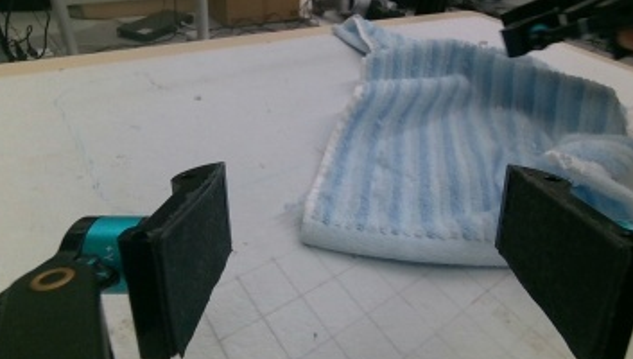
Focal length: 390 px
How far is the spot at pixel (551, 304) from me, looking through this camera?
8.1 centimeters
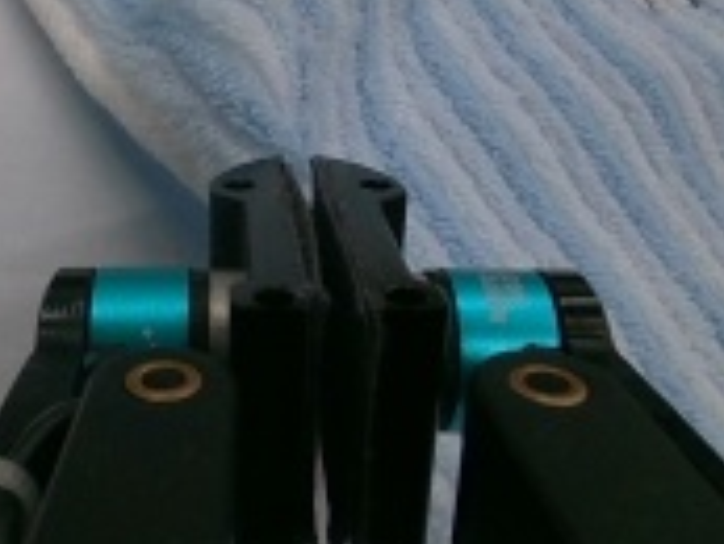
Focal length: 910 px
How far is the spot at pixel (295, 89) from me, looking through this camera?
12.7 centimeters
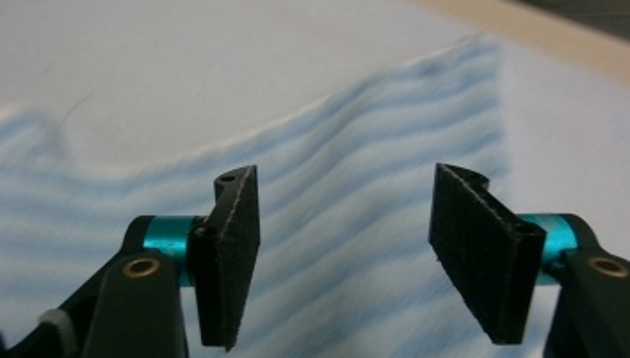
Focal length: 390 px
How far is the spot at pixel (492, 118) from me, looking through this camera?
22.2 centimeters
